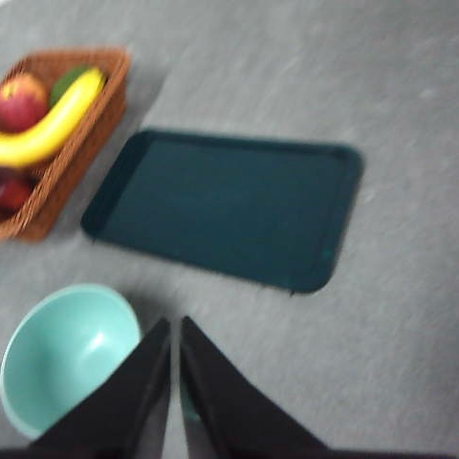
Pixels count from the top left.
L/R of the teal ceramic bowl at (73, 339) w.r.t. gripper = left
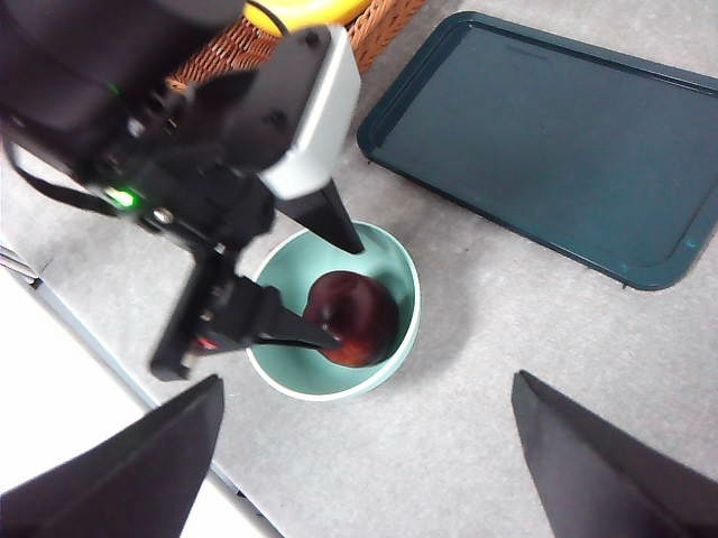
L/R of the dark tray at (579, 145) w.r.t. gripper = right
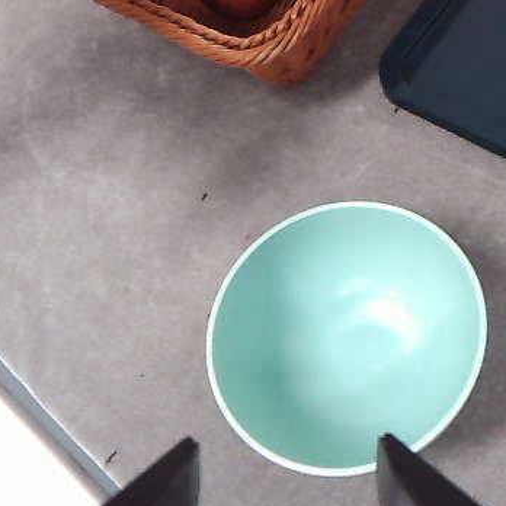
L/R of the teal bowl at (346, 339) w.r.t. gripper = right
